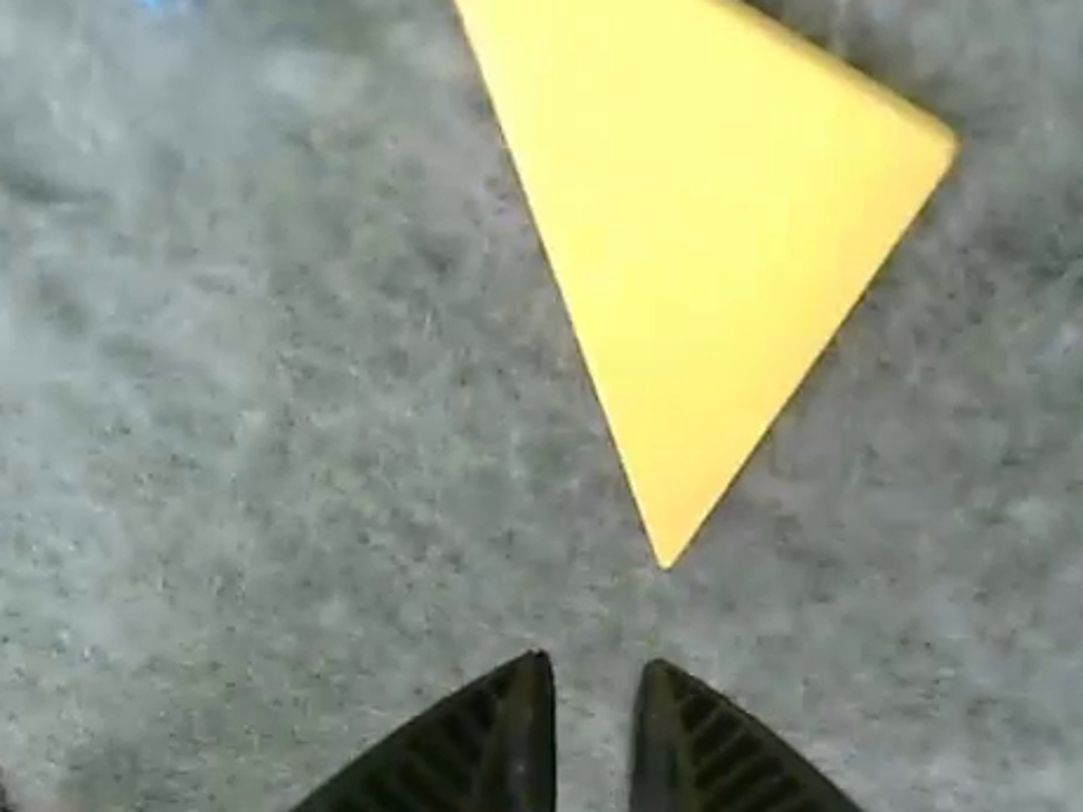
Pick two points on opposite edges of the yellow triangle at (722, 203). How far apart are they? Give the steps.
Physical span ~ 5.1 cm
Edges: (551, 266), (940, 125)
Span in pixels = sqrt((940 - 551)**2 + (266 - 125)**2) = 414 px
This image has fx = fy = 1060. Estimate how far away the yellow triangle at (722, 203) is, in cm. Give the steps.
Depth = focal length * physical span / span in pixels = 1060 * 5.1 / 414 = 13.1 cm
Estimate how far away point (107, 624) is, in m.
0.197
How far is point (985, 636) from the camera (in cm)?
16.5
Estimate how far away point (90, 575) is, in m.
0.191
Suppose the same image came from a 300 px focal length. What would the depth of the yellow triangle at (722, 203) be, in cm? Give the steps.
Depth = focal length * physical span / span in pixels = 300 * 5.1 / 414 = 3.7 cm
